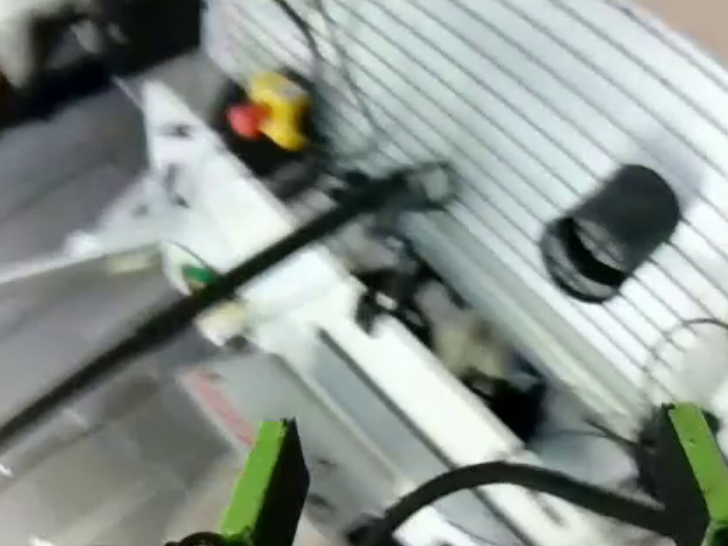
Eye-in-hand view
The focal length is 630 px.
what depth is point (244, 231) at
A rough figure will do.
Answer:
About 92 cm from the camera.
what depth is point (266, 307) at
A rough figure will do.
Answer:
About 100 cm from the camera.
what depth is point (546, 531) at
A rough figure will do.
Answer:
About 70 cm from the camera.
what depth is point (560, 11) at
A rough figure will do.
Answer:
About 47 cm from the camera.
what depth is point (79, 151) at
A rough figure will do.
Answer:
About 322 cm from the camera.
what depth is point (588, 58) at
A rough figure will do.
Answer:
About 48 cm from the camera.
